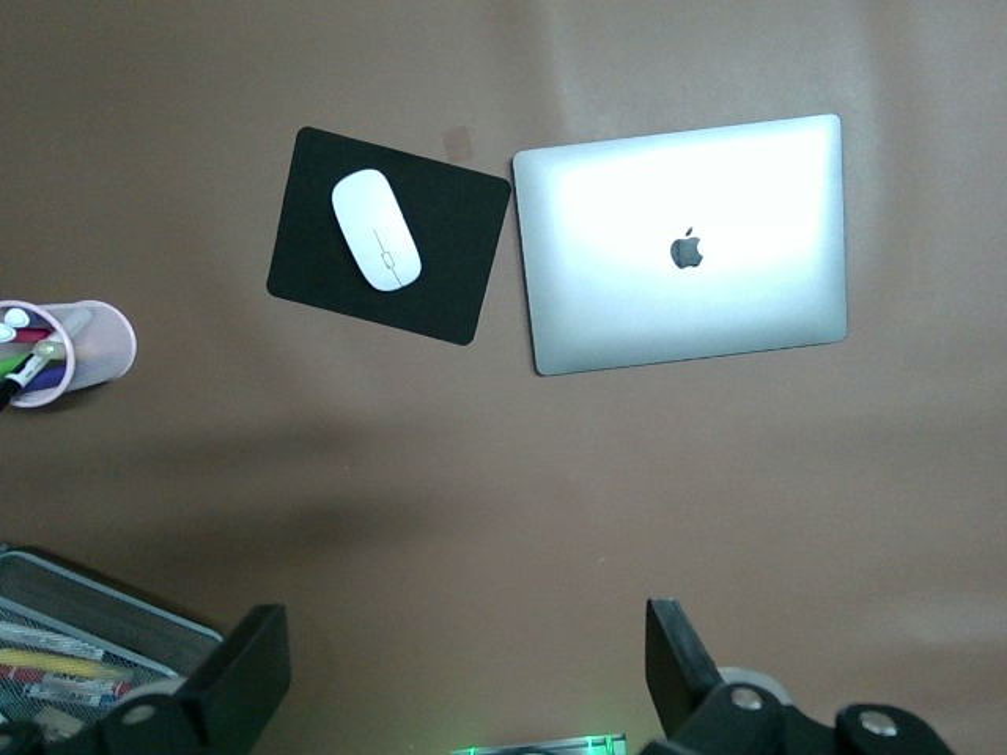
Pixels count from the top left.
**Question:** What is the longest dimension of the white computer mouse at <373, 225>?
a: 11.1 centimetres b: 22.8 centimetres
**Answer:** a: 11.1 centimetres

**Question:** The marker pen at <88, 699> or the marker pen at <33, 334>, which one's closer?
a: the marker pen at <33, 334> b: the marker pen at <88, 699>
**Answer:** a: the marker pen at <33, 334>

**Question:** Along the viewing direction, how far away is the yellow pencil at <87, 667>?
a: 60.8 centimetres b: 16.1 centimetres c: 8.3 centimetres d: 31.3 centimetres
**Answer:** a: 60.8 centimetres

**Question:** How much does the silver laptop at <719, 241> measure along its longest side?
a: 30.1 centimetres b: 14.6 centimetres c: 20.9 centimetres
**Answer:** a: 30.1 centimetres

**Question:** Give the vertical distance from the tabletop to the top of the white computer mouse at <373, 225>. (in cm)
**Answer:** 2.3 centimetres

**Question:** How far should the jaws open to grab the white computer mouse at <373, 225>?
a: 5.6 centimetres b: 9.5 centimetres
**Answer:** a: 5.6 centimetres

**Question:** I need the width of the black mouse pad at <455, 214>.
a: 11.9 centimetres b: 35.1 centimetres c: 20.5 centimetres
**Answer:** c: 20.5 centimetres

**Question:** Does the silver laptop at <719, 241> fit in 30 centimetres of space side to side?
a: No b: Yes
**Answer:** b: Yes

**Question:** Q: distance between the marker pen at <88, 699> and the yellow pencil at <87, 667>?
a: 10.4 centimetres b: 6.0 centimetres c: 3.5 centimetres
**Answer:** c: 3.5 centimetres

